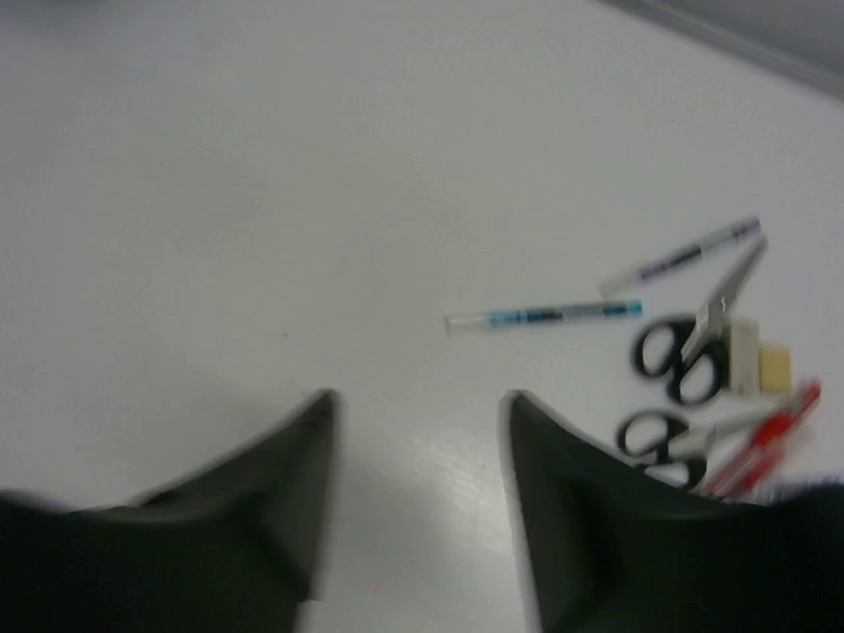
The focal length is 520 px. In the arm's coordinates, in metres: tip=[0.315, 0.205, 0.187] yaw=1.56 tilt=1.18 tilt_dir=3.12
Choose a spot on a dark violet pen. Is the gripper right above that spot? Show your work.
Dark violet pen: at (748, 227)
Spot straight below the gripper: (418, 459)
Offset right in the picture ~ 0.258 m
Offset up in the picture ~ 0.174 m
Picture right, in the arm's axes = (cos(yaw), sin(yaw)) = (cos(1.56), sin(1.56)) = (0.011, 1.000)
Picture up, in the arm's axes = (-sin(yaw), cos(yaw)) = (-1.000, 0.011)
Move = offset right * picture right + offset up * picture up = 0.258 * (0.011, 1.000) + 0.174 * (-1.000, 0.011) = (-0.171, 0.260) m
Goal = tip + move = (0.315, 0.205) + (-0.171, 0.260) = (0.144, 0.465) m
Length of the move = sqrt((-0.171)**2 + 0.260**2) = 0.311 m
Lined up (within 0.02 m)? 0.311 >= 0.02, so no
